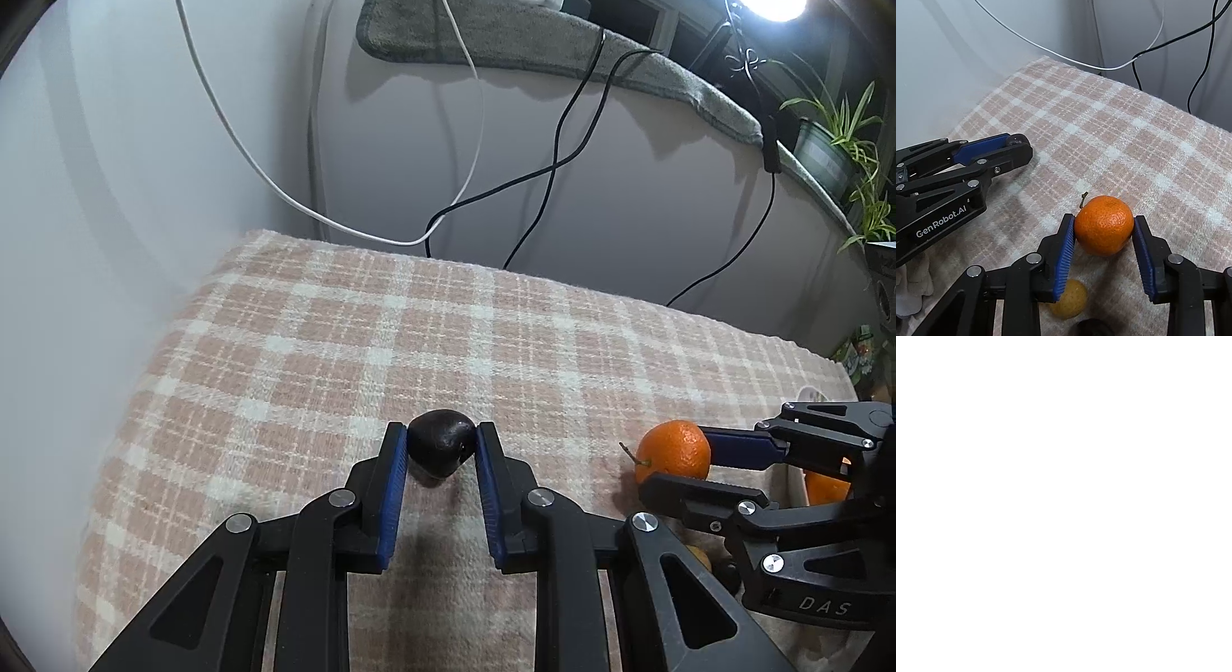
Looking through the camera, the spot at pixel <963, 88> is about 24.7cm away.
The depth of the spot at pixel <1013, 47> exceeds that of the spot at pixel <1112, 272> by 14.7cm.
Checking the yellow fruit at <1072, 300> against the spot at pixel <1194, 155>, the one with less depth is the yellow fruit at <1072, 300>.
